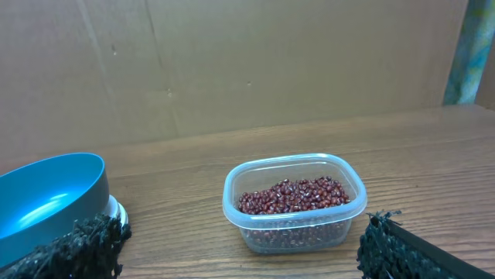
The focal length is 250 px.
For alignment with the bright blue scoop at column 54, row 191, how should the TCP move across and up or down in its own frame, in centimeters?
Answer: Left 28.8 centimeters, then down 15.6 centimeters.
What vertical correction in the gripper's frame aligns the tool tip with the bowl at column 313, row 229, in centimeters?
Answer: Down 12.6 centimeters.
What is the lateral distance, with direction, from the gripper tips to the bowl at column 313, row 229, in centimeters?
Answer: Right 7.1 centimeters.
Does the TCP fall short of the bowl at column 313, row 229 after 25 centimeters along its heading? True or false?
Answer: False.
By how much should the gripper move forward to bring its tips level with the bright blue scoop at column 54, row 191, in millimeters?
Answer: Approximately 233 millimeters.
